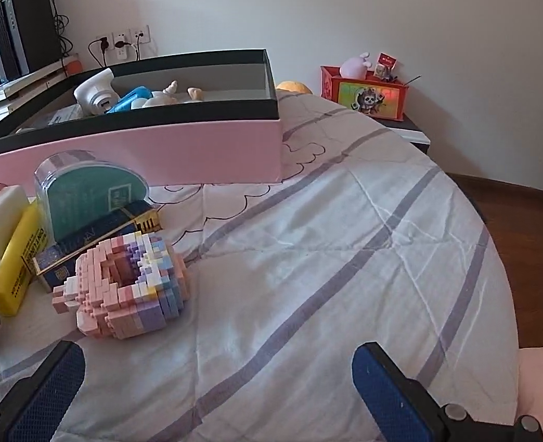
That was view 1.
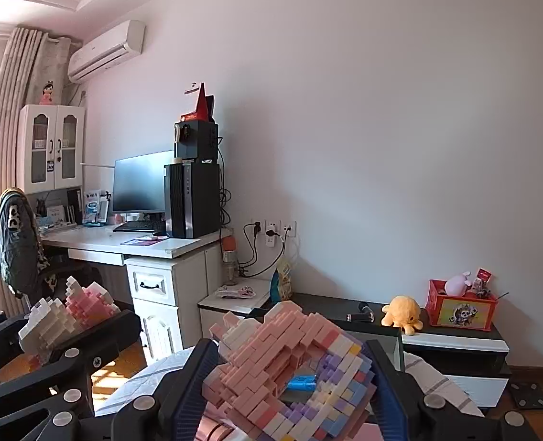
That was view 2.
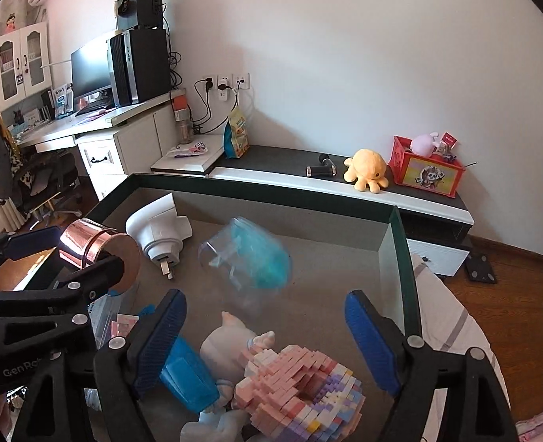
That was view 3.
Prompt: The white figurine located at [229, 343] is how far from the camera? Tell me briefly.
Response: Roughly 120 millimetres.

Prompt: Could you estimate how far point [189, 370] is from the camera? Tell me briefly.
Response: Close to 101 millimetres.

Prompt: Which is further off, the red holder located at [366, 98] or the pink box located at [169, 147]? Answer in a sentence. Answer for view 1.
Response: It's the red holder.

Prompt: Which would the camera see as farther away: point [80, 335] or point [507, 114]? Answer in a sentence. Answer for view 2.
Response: The more distant is point [507, 114].

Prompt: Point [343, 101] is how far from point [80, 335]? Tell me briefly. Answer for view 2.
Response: Looks like 1541 millimetres.

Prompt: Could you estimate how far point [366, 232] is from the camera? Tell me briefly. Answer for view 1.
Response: Maybe 181 millimetres.

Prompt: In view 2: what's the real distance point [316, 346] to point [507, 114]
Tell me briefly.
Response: Around 1710 millimetres, point to point.

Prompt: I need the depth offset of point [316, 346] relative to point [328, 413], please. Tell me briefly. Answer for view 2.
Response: By about 20 millimetres.

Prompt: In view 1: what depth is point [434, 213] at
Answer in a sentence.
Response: Point [434, 213] sits about 198 millimetres away.

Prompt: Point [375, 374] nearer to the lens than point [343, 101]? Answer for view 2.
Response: yes

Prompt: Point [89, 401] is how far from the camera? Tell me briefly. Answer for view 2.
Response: Somewhere near 74 millimetres.

